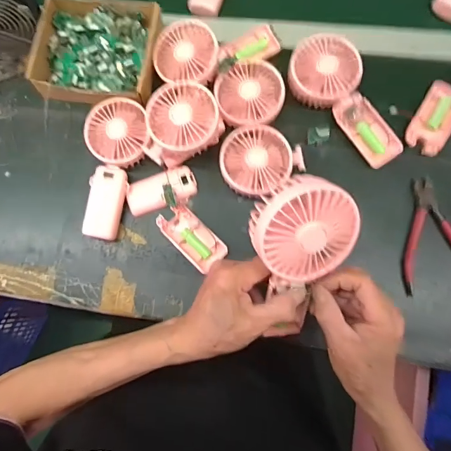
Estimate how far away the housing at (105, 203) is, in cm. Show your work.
Endpoints: (112, 166), (96, 238)
Actual size ≈ 10.0 cm
Apparent size = √((112 - 96)² + (238 - 166)²) = 74 px
Focal length ≈ 360 px
Distance = focal length × actual size / apparent size = 360 × 10.0 / 74 = 48.6 cm
